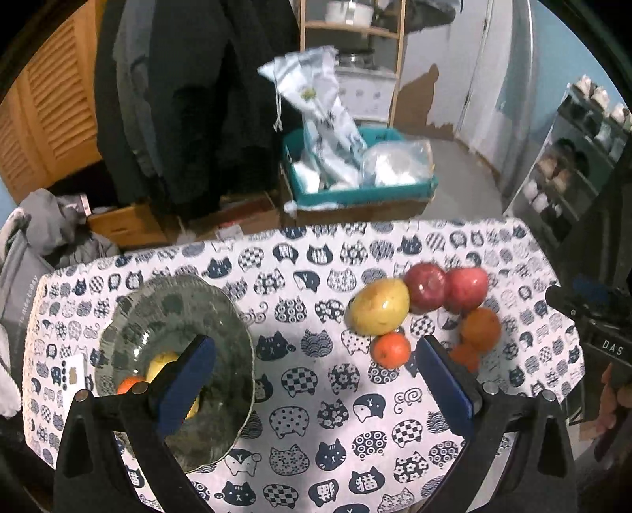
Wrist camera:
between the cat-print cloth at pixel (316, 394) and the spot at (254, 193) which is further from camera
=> The spot at (254, 193) is deeper.
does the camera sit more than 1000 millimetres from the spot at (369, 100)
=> no
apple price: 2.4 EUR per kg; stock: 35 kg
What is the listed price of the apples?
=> 2.4 EUR per kg
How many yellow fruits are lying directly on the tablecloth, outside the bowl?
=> One
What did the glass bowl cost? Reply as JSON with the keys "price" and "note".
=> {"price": null, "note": "The photo doesn't show what the bowl cost."}
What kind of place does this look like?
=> A cluttered room in a home
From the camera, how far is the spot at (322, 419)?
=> About 221 millimetres from the camera.
